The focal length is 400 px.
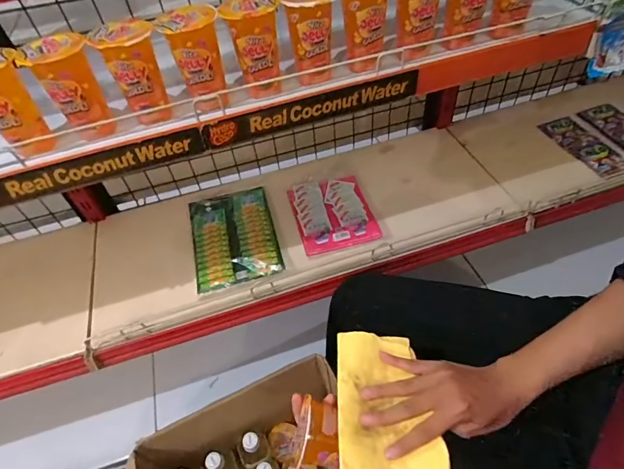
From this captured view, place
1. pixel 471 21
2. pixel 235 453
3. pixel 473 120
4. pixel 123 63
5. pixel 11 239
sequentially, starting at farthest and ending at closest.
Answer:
pixel 473 120 → pixel 11 239 → pixel 235 453 → pixel 471 21 → pixel 123 63

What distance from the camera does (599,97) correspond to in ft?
3.642

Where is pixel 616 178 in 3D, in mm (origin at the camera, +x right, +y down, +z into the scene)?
(672, -124, 881)

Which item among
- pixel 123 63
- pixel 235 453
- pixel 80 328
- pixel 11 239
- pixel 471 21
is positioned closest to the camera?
pixel 123 63

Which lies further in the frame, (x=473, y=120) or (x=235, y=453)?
(x=473, y=120)

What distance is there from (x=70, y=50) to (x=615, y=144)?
43.69 inches

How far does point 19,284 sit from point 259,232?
1.984ft

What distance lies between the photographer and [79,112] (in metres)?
0.472

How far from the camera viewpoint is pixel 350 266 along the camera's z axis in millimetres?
766

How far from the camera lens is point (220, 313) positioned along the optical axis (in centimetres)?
73.3

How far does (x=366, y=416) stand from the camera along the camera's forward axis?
409 millimetres

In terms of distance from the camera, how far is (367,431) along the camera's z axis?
402mm

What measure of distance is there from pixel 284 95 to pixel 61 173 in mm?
288

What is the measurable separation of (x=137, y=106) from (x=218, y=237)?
1.221 ft

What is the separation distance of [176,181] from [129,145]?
0.504 meters

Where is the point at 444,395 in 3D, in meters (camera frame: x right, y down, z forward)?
(0.135, 0.164, 0.407)

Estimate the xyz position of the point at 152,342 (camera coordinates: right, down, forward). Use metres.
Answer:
(-0.289, 0.195, 0.723)

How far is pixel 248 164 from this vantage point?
0.992m

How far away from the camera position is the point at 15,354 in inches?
27.84

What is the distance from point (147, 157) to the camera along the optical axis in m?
0.498

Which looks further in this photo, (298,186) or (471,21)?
(298,186)

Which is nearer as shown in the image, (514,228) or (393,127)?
(514,228)

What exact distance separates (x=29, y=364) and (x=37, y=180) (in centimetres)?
39.5
